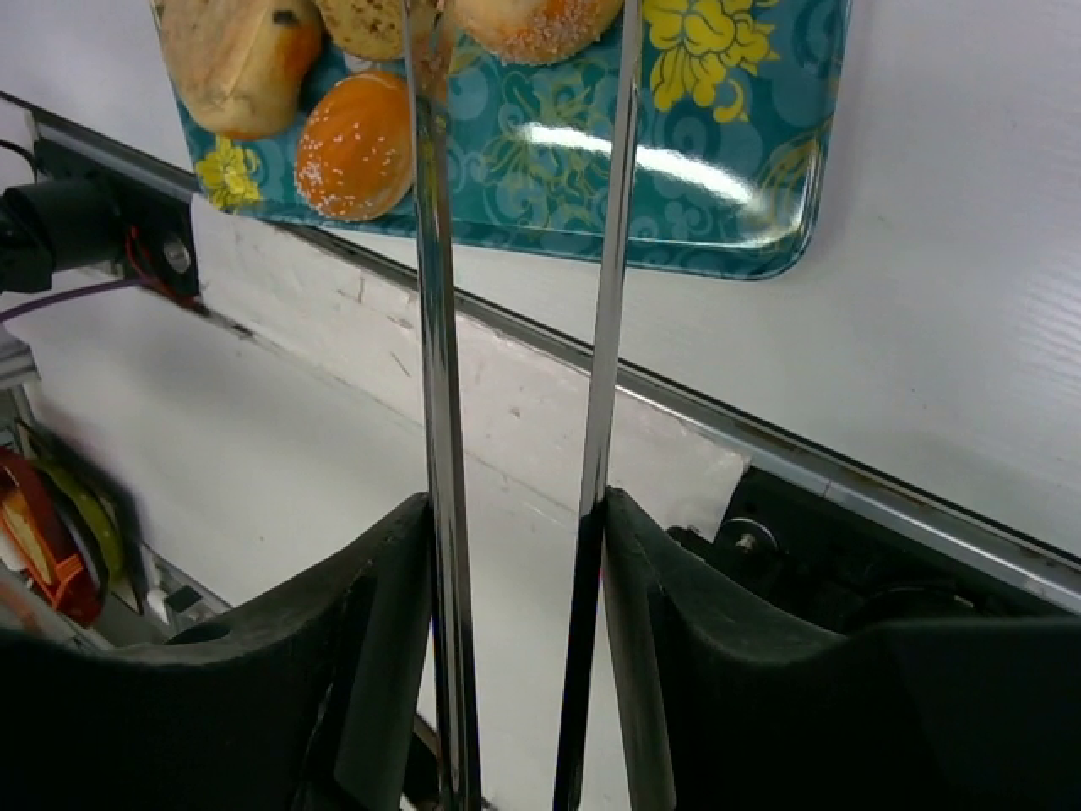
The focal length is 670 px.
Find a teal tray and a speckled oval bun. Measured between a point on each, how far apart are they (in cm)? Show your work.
Teal tray: pixel (740, 76), depth ≈ 23.8 cm
Speckled oval bun: pixel (527, 32), depth ≈ 23.6 cm
Gap across the image ≈ 7.8 cm
Depth gap = 23.8 − 23.6 = 0.2 cm
Straight-line distance = √(gap across the image² + depth gap²) = √(7.8² + 0.2²) = 7.8 cm
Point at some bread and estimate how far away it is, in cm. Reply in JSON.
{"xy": [239, 54], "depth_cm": 29.8}
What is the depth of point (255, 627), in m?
0.073
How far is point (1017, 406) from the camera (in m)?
0.236
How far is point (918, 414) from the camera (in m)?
0.256
